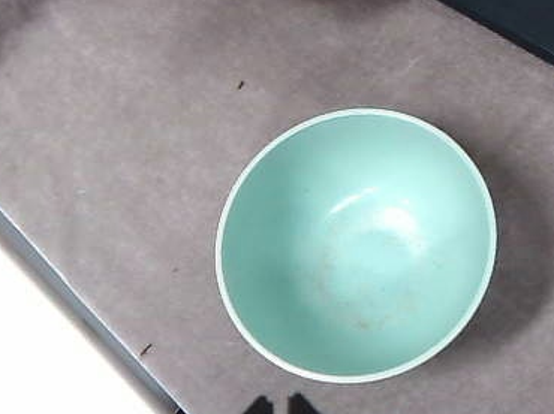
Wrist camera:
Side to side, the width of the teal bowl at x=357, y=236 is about 12 cm.
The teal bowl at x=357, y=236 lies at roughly 34 cm from the camera.
